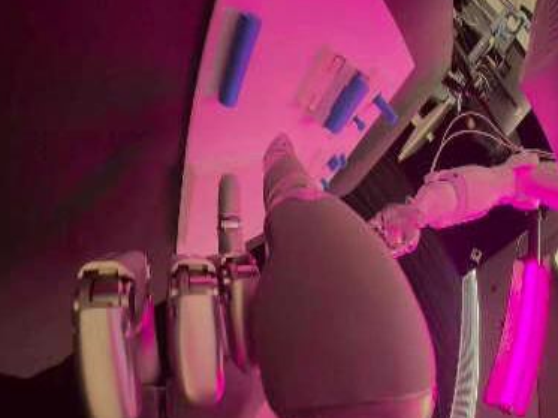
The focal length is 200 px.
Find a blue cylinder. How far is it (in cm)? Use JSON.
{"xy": [355, 92], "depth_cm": 17.8}
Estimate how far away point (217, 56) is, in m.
0.105
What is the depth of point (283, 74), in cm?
14.8
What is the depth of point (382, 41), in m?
0.175
